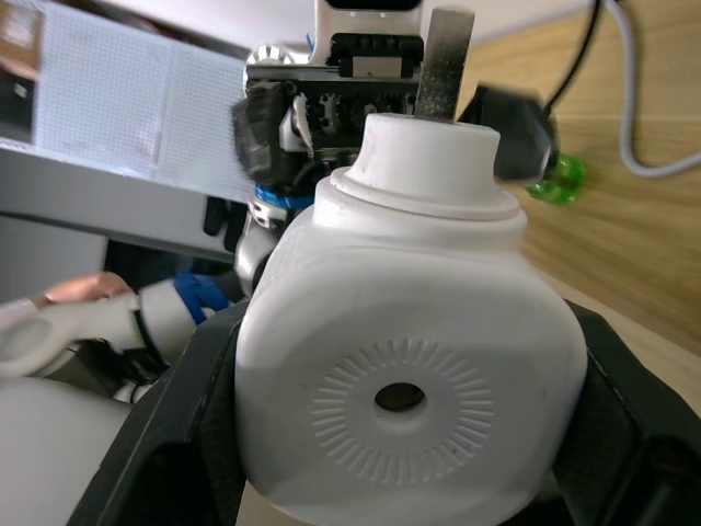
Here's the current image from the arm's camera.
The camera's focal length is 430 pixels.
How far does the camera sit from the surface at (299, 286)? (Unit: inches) 2.5in.
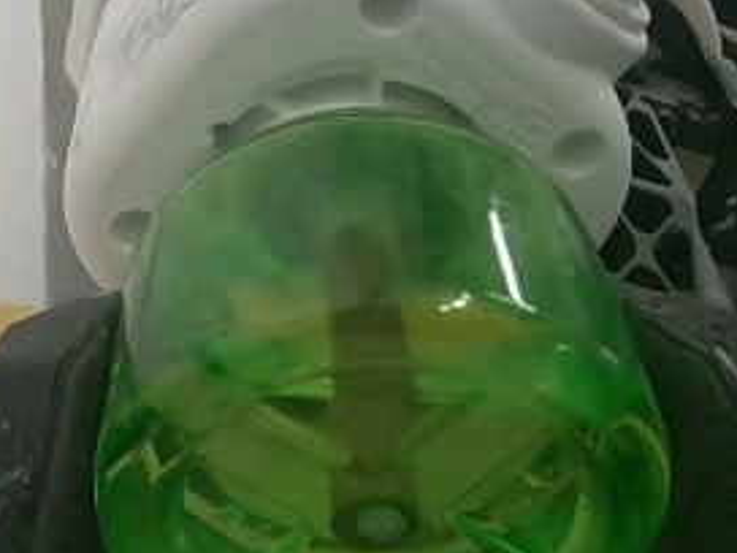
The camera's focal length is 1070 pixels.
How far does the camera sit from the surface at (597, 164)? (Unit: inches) 4.1in.
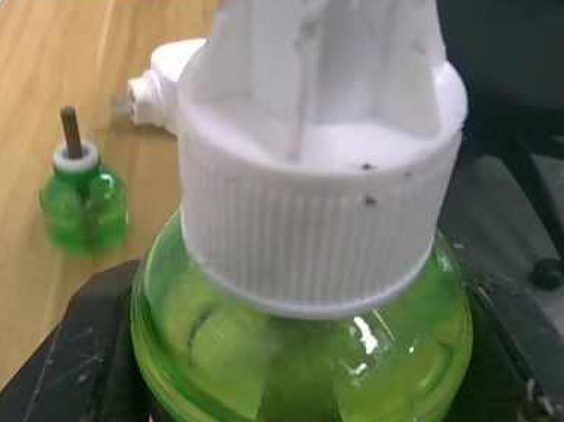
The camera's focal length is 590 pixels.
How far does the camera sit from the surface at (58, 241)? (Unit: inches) 11.2in.
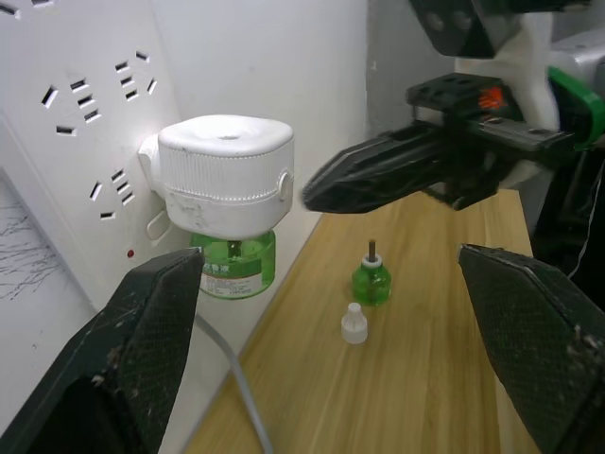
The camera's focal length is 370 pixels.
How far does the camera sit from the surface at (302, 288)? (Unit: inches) 17.7in.
